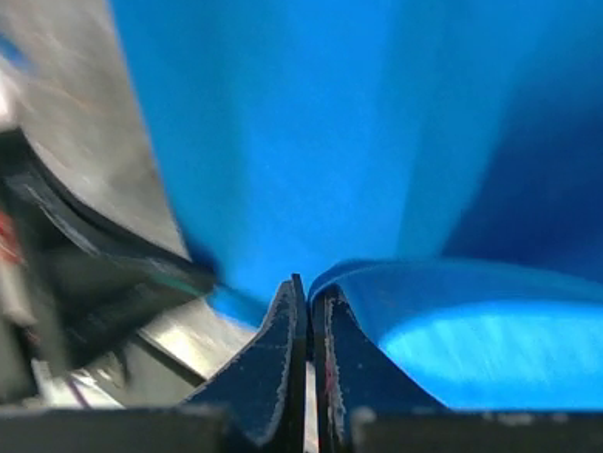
Camera distance of the surface at 310,150? A rough figure will do. Spell it out.
twenty-two centimetres
Camera distance of the surface at 149,296? A rough figure will do. Spell it out.
twenty-seven centimetres
Camera distance of the surface at 27,0? A rough figure will do. Spell it out.
twenty-eight centimetres
Camera distance of the surface at 262,3? A rough figure will do. Spell it out.
twenty centimetres
Camera distance of the surface at 458,252? A rough figure will do. Spell it out.
twenty centimetres
Camera distance of the surface at 124,99? A rough figure will do. Spell it out.
twenty-eight centimetres
What distance is the surface at 306,87 from the camera at? A rough figure will do. Spell it out.
twenty centimetres
